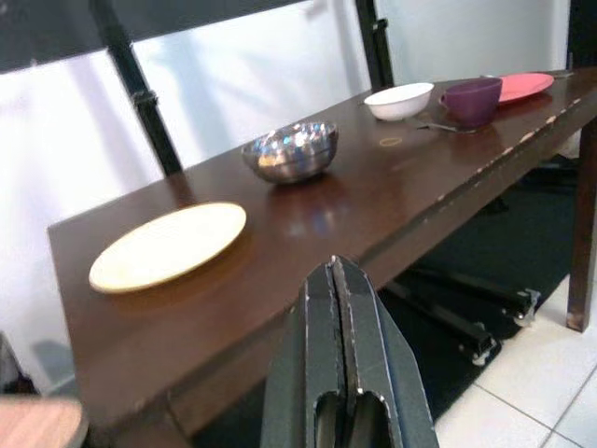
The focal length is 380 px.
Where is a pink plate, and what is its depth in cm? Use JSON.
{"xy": [525, 87], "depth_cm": 72.4}
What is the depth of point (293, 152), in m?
0.577
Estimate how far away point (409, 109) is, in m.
0.788
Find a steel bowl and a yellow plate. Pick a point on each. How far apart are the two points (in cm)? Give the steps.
Steel bowl: pixel (289, 150), depth ≈ 57.9 cm
Yellow plate: pixel (167, 245), depth ≈ 53.0 cm
Gap in the image plane ≈ 22.1 cm
Depth gap = 57.9 − 53.0 = 4.9 cm
Straight-line distance = √(gap in the image plane² + depth gap²) = √(22.1² + 4.9²) = 22.6 cm
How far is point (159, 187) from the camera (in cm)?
82.9
